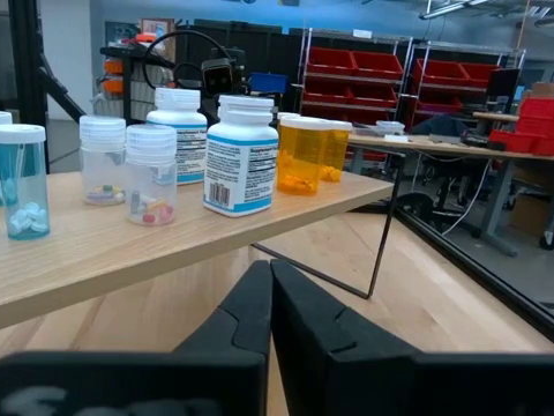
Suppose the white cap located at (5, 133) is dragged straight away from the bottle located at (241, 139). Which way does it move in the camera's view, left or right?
Left

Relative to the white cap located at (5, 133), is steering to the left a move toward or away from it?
Toward

